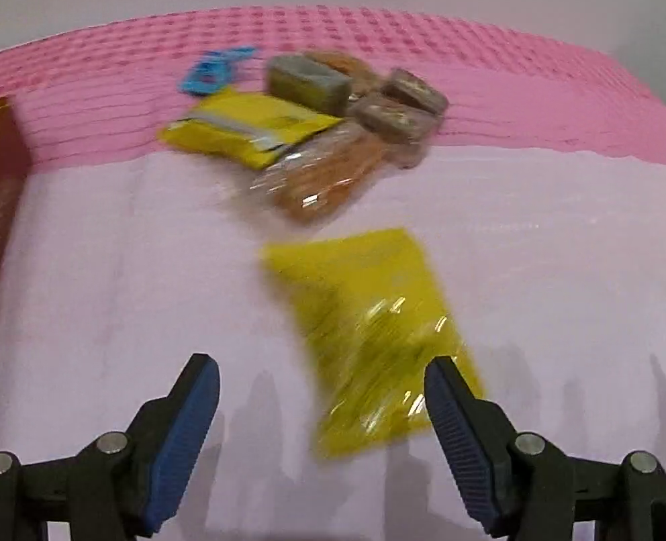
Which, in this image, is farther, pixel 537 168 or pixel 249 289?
pixel 537 168

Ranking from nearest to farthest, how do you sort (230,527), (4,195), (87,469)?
(87,469), (230,527), (4,195)

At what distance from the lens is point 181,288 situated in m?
0.181

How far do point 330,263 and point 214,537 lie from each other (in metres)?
0.121

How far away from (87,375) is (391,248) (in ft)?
0.484

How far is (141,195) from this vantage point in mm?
214

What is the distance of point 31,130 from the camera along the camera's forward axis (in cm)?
24.8

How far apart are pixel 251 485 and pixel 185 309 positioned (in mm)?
82

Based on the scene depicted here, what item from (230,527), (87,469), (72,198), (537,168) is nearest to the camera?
(87,469)

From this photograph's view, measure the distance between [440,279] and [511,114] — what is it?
0.195 meters

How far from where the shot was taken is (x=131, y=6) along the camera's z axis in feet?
1.238

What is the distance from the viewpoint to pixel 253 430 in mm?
147

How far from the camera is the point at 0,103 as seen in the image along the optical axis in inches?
7.35

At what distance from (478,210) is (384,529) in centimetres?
17.6

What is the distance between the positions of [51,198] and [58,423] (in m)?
0.142

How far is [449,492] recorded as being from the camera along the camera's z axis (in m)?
0.138

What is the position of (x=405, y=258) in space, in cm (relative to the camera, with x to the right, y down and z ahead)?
(3.2, -0.5, 18.3)

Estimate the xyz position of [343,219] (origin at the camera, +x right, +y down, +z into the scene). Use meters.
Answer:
(0.005, -0.027, 0.215)

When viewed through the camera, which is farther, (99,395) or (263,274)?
(263,274)

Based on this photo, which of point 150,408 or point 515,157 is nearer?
point 150,408

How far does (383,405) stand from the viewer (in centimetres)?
14.8

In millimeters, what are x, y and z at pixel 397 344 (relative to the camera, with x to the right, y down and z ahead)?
(25, 29, 157)

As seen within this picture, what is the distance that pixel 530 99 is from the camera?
1.074 ft
